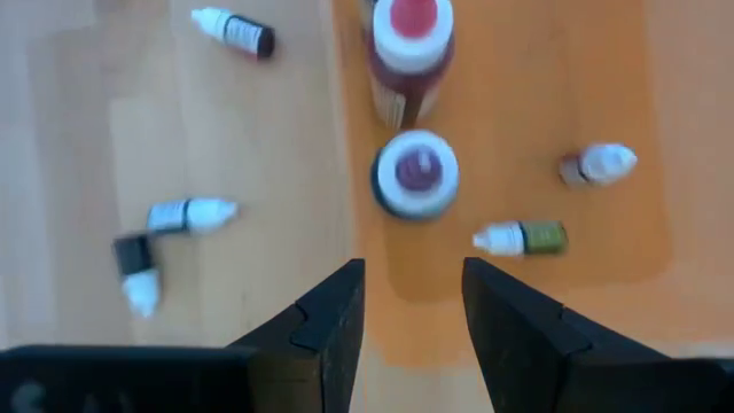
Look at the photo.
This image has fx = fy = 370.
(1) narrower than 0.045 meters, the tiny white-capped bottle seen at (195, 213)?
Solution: Yes
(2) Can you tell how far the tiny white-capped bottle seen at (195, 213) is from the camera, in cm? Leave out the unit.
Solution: 21.1
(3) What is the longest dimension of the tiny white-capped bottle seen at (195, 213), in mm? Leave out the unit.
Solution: 49
